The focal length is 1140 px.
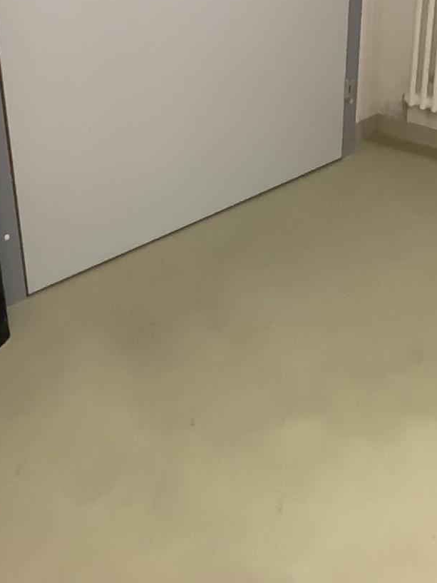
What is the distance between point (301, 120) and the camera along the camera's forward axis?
3.72 metres

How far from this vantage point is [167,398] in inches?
104

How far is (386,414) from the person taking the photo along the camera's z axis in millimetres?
2577

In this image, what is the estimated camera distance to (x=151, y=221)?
11.0 feet

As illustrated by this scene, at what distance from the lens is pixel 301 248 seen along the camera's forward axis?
332cm

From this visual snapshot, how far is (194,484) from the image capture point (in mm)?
2362

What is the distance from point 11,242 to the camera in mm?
2969

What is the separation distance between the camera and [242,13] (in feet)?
11.0
